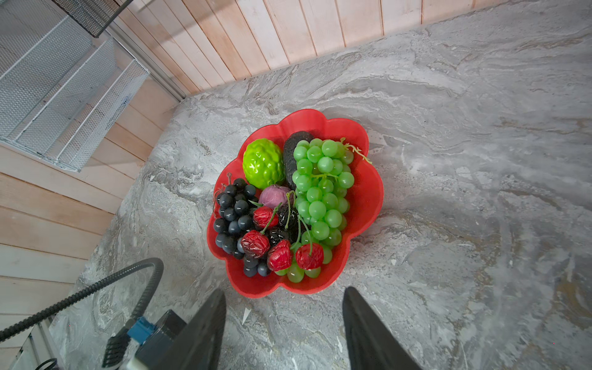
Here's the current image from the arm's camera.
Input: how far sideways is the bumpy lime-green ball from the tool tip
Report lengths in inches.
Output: left 1 in
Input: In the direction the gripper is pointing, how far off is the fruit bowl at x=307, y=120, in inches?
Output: approx. 10 in
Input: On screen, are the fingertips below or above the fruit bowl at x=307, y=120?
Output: below
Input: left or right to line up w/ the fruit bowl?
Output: right
